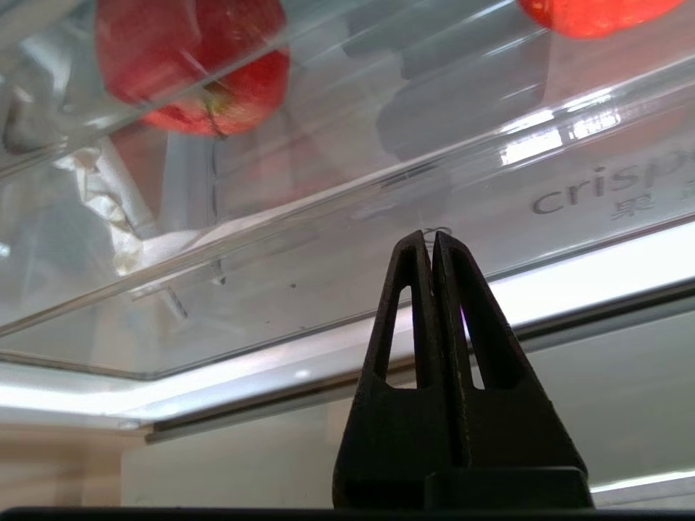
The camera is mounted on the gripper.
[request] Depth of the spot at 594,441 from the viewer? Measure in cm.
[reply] About 17.2 centimeters from the camera.
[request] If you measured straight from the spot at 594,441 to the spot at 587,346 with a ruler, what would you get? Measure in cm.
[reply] Looks like 3.6 centimeters.
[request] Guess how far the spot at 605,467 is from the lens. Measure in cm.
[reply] I'd say 16.7 centimeters.
